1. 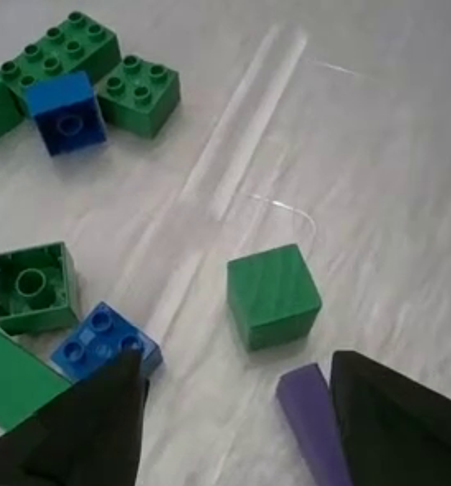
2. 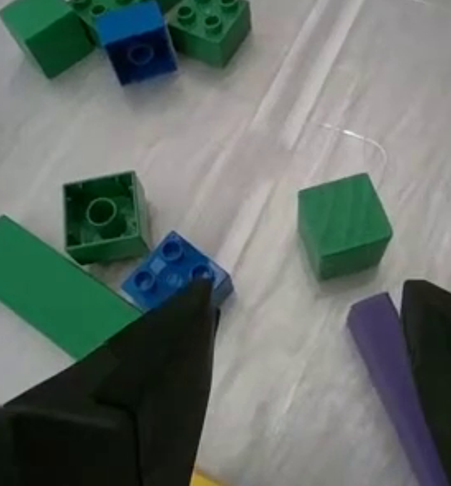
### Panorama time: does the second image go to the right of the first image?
no

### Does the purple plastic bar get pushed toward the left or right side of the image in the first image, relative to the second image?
left

